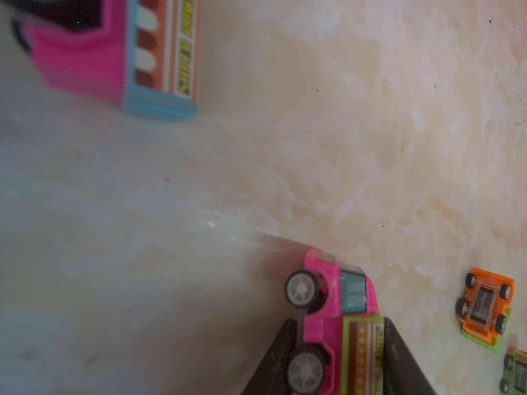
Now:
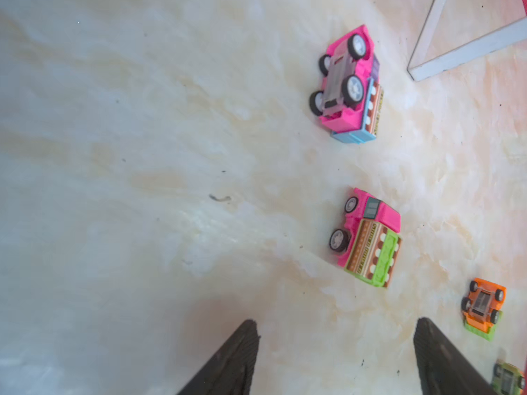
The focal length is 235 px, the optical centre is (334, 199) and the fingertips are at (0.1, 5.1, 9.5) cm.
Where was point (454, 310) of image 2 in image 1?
[445, 321]
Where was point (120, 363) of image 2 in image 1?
out of view
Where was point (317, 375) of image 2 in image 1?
out of view
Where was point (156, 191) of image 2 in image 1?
out of view
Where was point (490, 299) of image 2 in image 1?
[494, 298]
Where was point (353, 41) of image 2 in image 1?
out of view
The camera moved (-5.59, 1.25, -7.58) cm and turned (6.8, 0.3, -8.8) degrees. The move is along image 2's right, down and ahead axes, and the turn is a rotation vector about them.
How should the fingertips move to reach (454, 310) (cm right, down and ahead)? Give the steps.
Same point in image 1: (445, 321)
Lens distortion: small
With the camera's turn undone = (445, 321) rotated by (-6.8, -0.3, 8.8) degrees = (428, 376)
Parallax in y = 376 - 310 = 66 px
Pixels from centre = 376 - 199 = 177 px
Depth = (focal length * move down - pixels from centre * move ahead) / parallax = (235 * 1.25 - 177 * (-7.58)) / 66 = (293.75 - (-1341.66)) / 66 = 1635.41 / 66 = 24.8 cm
Right of the camera: about 12.7 cm
Down from the camera: about 10.9 cm
Offset = (right, down, depth) - fingertips = (12.7, 10.9, 24.8) - (0.1, 5.1, 9.5) = (12.6, 5.8, 15.3) cm
Between the fingers? no
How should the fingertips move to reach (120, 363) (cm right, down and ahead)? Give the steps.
Same point in image 1: out of view, so can't triangulate
Estimated depth: about 9.1 cm
Right of the camera: about -8.3 cm
Down from the camera: about 5.9 cm
Offset = (right, down, depth) - fingertips = (-8.3, 5.9, 9.1) - (0.1, 5.1, 9.5) = (-8.4, 0.8, -0.4) cm
Between the fingers? no
